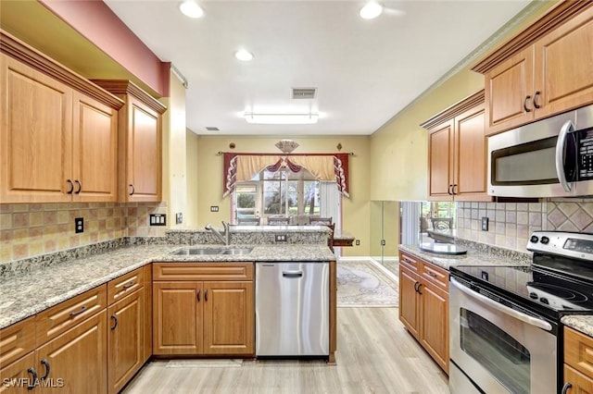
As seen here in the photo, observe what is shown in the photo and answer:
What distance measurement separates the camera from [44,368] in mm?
1349

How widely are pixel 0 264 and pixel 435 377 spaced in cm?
308

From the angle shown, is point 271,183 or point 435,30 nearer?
point 435,30

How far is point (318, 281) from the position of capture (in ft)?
7.89

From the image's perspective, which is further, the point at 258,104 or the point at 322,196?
the point at 322,196

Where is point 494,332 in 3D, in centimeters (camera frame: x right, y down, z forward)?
(112, 77, 163)

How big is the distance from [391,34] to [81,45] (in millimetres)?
2363

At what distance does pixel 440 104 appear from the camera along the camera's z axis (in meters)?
3.31

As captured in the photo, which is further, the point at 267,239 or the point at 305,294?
the point at 267,239

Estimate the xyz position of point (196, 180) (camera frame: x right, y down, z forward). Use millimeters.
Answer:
(-2156, -351, 6254)

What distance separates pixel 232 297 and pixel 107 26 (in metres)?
2.28

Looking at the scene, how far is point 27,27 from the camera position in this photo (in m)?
1.82

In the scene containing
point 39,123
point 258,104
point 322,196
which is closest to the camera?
point 39,123

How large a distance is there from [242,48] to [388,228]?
4.60 m

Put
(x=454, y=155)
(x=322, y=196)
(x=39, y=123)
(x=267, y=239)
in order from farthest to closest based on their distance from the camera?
(x=322, y=196), (x=267, y=239), (x=454, y=155), (x=39, y=123)

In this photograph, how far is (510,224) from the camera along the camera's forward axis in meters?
2.29

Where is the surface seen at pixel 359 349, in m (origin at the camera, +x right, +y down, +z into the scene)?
(0.58, 1.42, 2.70)

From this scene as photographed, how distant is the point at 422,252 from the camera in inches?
101

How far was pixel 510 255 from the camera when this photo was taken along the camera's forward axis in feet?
7.44

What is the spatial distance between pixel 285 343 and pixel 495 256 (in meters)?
1.88

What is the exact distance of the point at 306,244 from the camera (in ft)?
9.82

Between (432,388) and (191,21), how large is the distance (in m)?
3.36

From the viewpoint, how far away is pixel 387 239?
600cm
